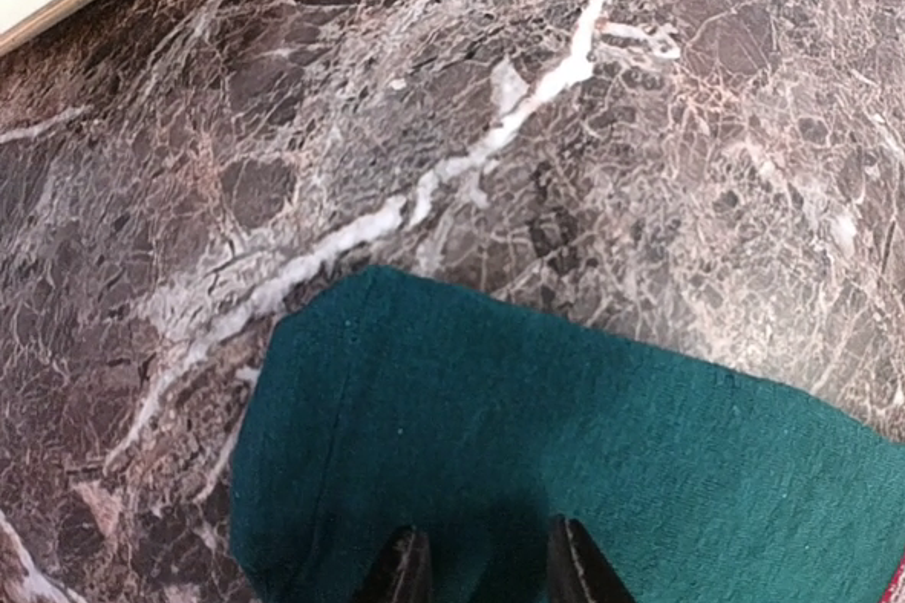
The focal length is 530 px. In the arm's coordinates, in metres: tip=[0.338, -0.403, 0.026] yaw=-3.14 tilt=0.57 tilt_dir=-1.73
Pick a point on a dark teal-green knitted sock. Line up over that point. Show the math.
Dark teal-green knitted sock: at (457, 413)
Spot straight below the gripper: (486, 535)
Offset right in the picture ≈ -0.005 m
Offset up in the picture ≈ 0.025 m
Picture right, in the arm's axes = (cos(yaw), sin(yaw)) = (cos(-3.14), sin(-3.14)) = (-1.000, -0.002)
Picture up, in the arm's axes = (-sin(yaw), cos(yaw)) = (0.002, -1.000)
Move = offset right × picture right + offset up × picture up = -0.005 × (-1.000, -0.002) + 0.025 × (0.002, -1.000) = (0.005, -0.025) m
New position = tip + move = (0.338, -0.403) + (0.005, -0.025) = (0.343, -0.428) m
Length of the move = √(0.005² + (-0.025)²) = 0.025 m
Already lined up (within 0.02 m)? 0.025 ≥ 0.02, so no
